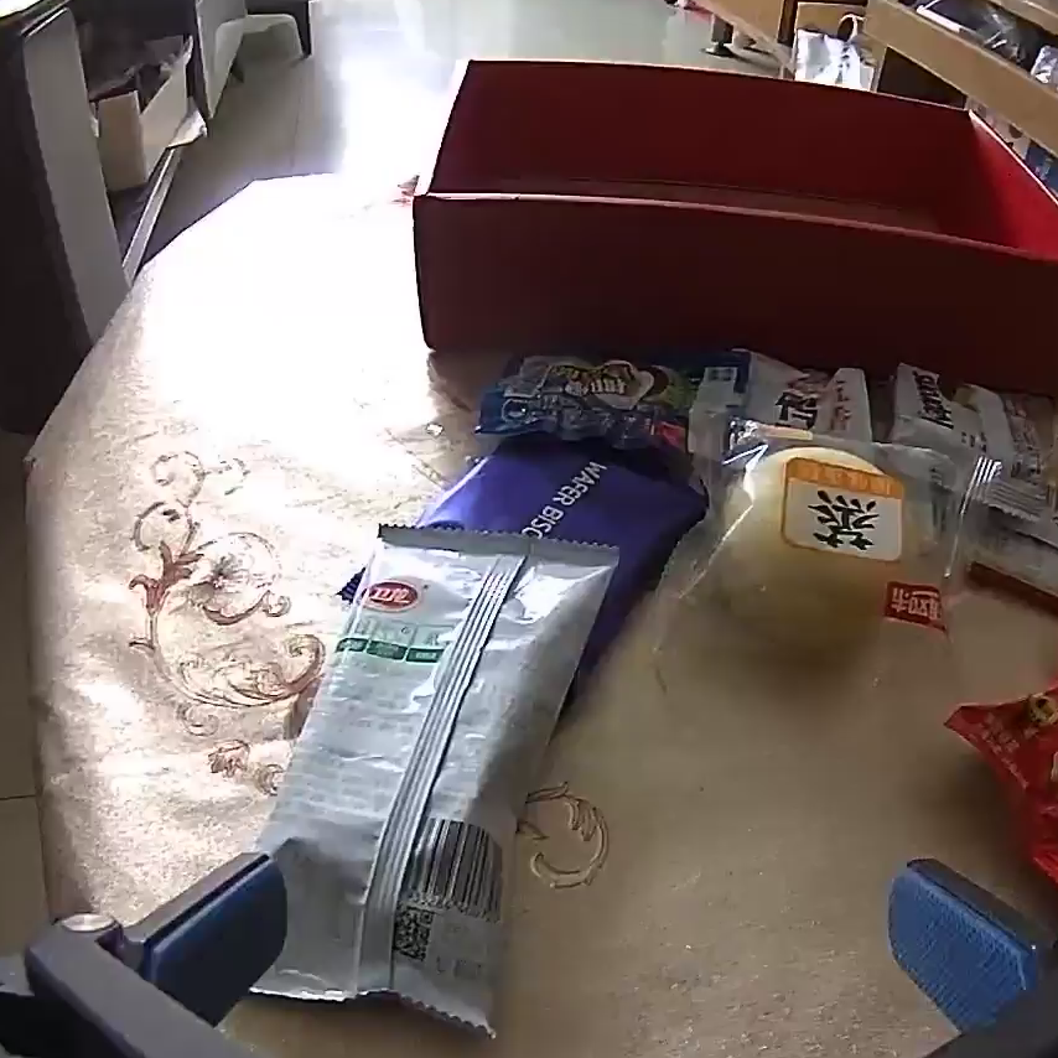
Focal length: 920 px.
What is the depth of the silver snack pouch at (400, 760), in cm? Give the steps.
True size: about 5.8 cm
Edges: (301, 735), (525, 793)
Size in pixels = sqrt((525 - 301)^2 + (793 - 735)^2) = 231 px
Depth = focal length * true size / size in pixels = 920 * 5.8 / 231 = 23.1 cm
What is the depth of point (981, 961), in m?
0.101
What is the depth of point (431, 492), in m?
0.299
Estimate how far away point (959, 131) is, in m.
0.420
